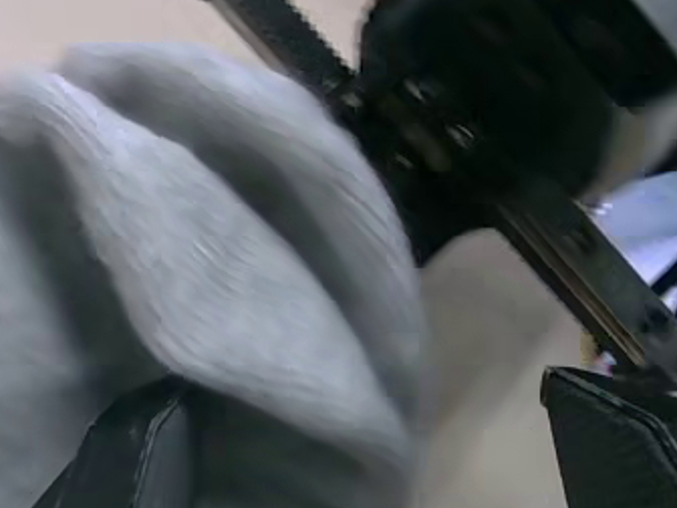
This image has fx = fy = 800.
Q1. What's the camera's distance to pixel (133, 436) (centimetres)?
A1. 7.4 cm.

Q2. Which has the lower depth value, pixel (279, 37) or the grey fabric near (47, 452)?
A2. The grey fabric near (47, 452).

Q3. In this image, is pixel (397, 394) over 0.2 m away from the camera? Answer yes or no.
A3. No.

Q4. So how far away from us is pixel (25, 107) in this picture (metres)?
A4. 0.089 m.

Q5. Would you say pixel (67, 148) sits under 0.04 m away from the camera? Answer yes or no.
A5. No.

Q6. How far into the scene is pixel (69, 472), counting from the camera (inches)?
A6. 2.7 in.

